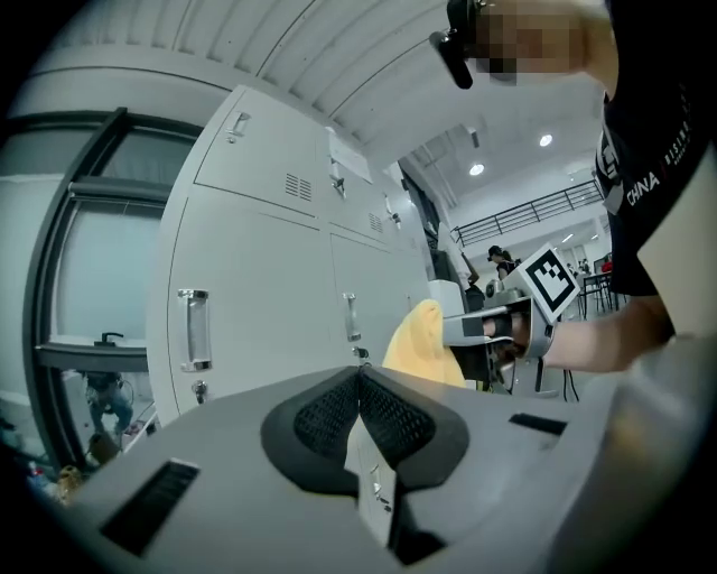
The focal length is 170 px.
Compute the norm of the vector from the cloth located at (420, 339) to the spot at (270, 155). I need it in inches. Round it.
I get 18 in.
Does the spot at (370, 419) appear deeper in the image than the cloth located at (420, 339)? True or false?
False.
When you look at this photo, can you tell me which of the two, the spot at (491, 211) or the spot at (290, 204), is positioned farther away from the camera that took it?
The spot at (491, 211) is the farther one.
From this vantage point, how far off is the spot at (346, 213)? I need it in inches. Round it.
Roughly 18 in.
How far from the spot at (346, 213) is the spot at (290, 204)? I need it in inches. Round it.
Roughly 7 in in a straight line.
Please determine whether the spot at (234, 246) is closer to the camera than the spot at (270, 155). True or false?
True.
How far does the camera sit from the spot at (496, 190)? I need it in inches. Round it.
About 176 in.
